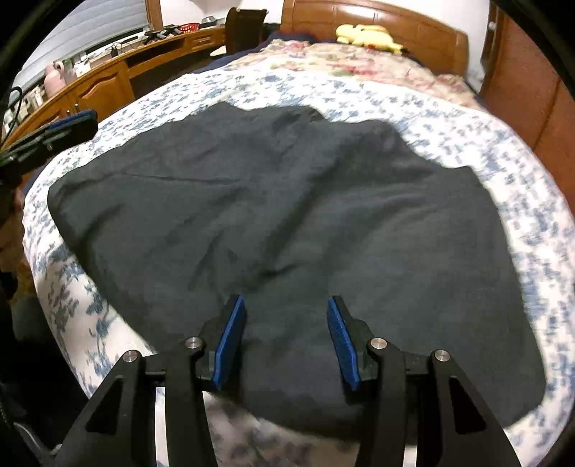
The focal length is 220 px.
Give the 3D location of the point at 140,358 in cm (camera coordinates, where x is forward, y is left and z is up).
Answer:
(6.0, 5.4, -4.6)

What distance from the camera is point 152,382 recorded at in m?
0.058

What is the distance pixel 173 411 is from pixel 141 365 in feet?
0.092

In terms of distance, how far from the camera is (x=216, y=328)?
0.083 meters

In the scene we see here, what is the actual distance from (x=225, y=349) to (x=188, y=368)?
0.018m

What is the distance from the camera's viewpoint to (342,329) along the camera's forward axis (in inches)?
3.32

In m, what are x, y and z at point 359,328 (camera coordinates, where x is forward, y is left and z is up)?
(0.083, -0.031, -0.038)

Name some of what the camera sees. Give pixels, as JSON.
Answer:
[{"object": "dark garment", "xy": [287, 223]}]

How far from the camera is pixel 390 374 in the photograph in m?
0.055

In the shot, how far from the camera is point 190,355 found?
0.213 feet

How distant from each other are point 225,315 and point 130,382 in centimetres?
5.3

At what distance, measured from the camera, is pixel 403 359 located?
6.1cm

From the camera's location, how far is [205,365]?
0.208ft

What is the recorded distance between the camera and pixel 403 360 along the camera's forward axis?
0.197 ft
